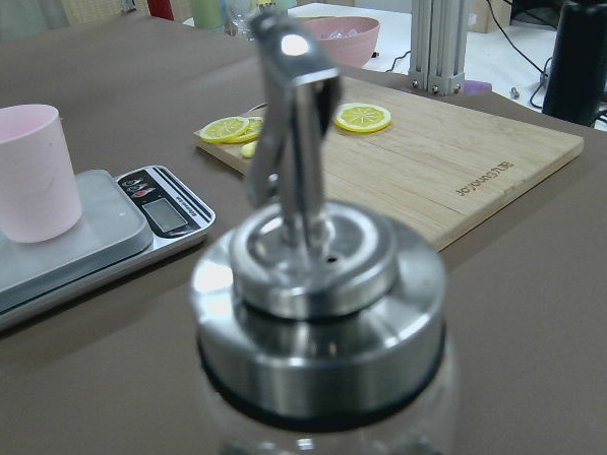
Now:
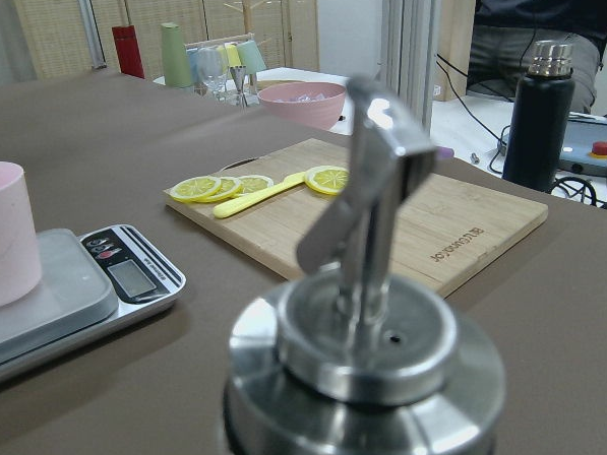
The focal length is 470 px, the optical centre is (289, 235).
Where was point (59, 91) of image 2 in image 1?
[91, 37]
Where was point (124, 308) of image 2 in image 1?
[158, 242]
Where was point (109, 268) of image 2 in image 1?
[144, 206]
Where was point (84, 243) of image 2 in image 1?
[120, 183]
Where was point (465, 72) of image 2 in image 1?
[509, 0]
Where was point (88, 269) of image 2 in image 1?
[124, 206]
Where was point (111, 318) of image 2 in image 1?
[146, 251]
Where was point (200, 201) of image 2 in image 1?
[229, 141]
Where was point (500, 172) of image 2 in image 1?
[540, 106]
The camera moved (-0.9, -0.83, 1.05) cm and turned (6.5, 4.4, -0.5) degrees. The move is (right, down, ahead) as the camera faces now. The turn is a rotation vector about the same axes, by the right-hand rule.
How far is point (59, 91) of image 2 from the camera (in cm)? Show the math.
Match in image 1: (91, 37)
Lens distortion: small
Corrected for the turn = (91, 37) rotated by (-6.5, -4.4, 0.5) degrees = (58, 90)
Disparity in x = 58 - 59 = -1 px, too small to triangulate
Depth ~ 119.3 cm
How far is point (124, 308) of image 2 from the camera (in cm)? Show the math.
Match in image 1: (158, 242)
Lens distortion: small
Corrected for the turn = (158, 242) rotated by (-6.5, -4.4, 0.5) degrees = (117, 295)
Disparity in y = 295 - 308 = -13 px
Pixels from centre = 295 - 235 = 60 px
Depth = (focal length * move down - pixels from centre * move ahead) / disparity = (470 * (-0.83) - 60 * 1.05) / (-13) = (-390.1 - 63) / (-13) = -453.1 / (-13) = 34.9 cm
